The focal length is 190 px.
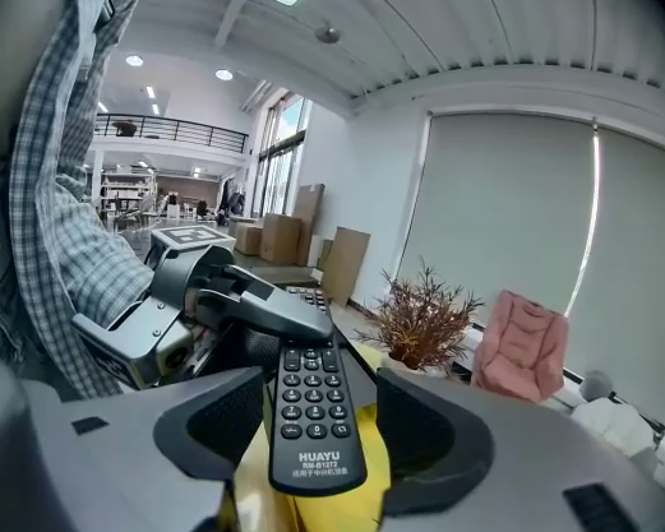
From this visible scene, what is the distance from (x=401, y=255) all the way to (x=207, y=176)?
9060 millimetres

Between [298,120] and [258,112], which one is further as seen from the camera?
[258,112]

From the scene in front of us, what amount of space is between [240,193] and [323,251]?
16.788 feet

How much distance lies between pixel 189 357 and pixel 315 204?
281.0 centimetres

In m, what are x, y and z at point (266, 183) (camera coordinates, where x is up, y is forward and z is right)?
(2.687, 5.758, -2.084)

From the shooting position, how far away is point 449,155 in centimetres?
175.0

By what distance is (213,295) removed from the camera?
143mm

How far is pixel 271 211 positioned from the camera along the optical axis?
5.322 meters

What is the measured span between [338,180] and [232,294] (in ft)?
9.495

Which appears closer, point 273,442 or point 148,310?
point 273,442

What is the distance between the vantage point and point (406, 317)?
0.362 meters

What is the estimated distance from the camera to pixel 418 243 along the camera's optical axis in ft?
6.771

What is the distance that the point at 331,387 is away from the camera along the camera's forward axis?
0.403 ft

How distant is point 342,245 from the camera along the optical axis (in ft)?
8.585

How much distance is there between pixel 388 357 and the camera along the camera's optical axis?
385mm

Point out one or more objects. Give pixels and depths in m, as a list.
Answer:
- remote (317, 424): 0.095 m

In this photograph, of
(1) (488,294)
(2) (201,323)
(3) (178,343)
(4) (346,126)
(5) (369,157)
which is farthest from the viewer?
(4) (346,126)

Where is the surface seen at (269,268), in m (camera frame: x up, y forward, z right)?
(-0.029, 2.523, -0.843)
